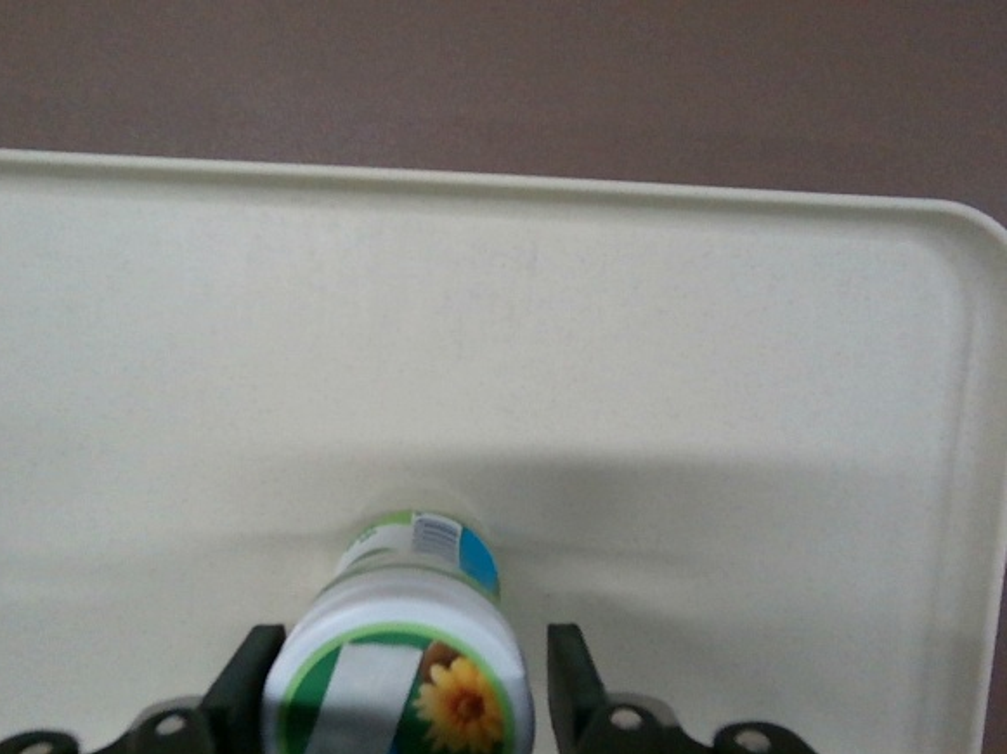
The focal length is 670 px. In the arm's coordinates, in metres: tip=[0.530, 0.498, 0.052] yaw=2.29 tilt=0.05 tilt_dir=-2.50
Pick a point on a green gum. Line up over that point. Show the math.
Green gum: pixel (401, 727)
Going straight down, the gripper lands at: (418, 646)
Offset right in the picture ≈ 0.000 m
Offset up in the picture ≈ -0.004 m
Picture right, in the arm's axes = (cos(yaw), sin(yaw)) = (cos(2.29), sin(2.29)) = (-0.659, 0.752)
Picture up, in the arm's axes = (-sin(yaw), cos(yaw)) = (-0.752, -0.659)
Move = offset right * picture right + offset up * picture up = 0.000 * (-0.659, 0.752) + (-0.004) * (-0.752, -0.659) = (0.003, 0.003) m
Goal = tip + move = (0.530, 0.498) + (0.003, 0.003) = (0.533, 0.501) m
Length of the move = sqrt(0.003^2 + 0.003^2) = 0.004 m
Lined up before moving (within 0.02 m)? 0.004 < 0.02, so yes
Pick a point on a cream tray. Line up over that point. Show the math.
Cream tray: pixel (158, 312)
Going straight down, the gripper lands at: (418, 646)
Offset right in the picture ≈ -0.080 m
Offset up in the picture ≈ 0.083 m
Picture right, in the arm's axes = (cos(yaw), sin(yaw)) = (cos(2.29), sin(2.29)) = (-0.659, 0.752)
Picture up, in the arm's axes = (-sin(yaw), cos(yaw)) = (-0.752, -0.659)
Move = offset right * picture right + offset up * picture up = -0.080 * (-0.659, 0.752) + 0.083 * (-0.752, -0.659) = (-0.010, -0.115) m
Goal = tip + move = (0.530, 0.498) + (-0.010, -0.115) = (0.520, 0.383) m
Length of the move = sqrt((-0.010)^2 + (-0.115)^2) = 0.115 m
Lined up before moving (within 0.02 m)? 0.115 >= 0.02, so no
